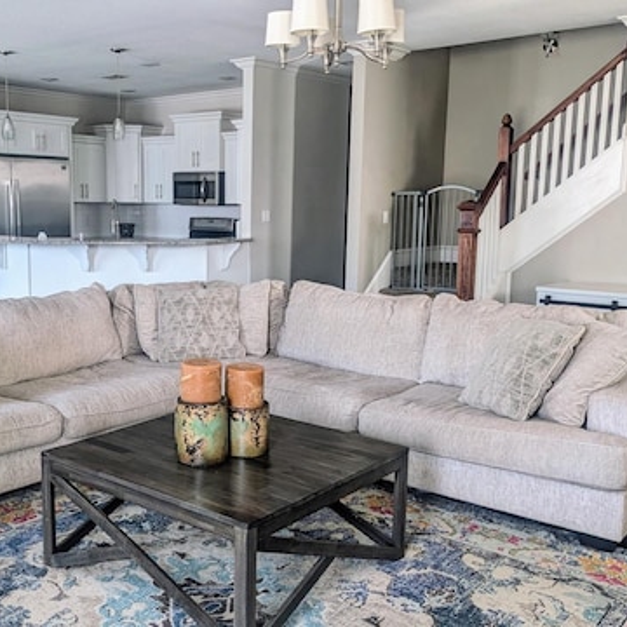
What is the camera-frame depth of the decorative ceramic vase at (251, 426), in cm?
262.9
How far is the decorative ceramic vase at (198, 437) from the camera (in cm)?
254.9
